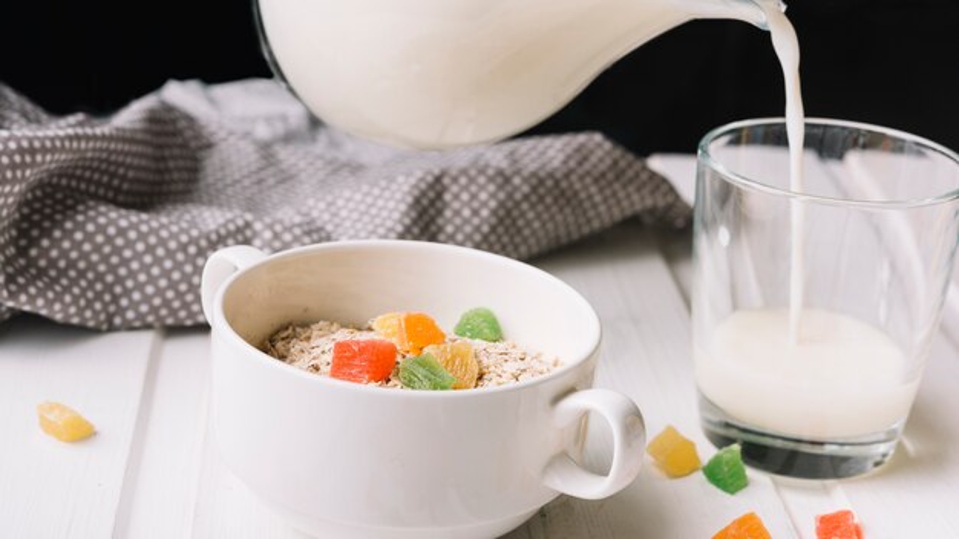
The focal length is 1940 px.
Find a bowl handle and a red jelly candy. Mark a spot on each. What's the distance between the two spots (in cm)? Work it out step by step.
Bowl handle: pixel (621, 444), depth ~ 59.4 cm
Red jelly candy: pixel (363, 360), depth ~ 61.8 cm
Difference across the image ~ 8.4 cm
Depth difference = 61.8 - 59.4 = 2.4 cm
Total distance = sqrt(difference across the image**2 + depth difference**2) = sqrt(8.4**2 + 2.4**2) = 8.7 cm
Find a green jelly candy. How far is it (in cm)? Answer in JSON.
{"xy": [425, 374], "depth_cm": 61.9}
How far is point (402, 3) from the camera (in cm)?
71.5
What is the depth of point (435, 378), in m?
0.62
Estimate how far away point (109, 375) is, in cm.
75.3
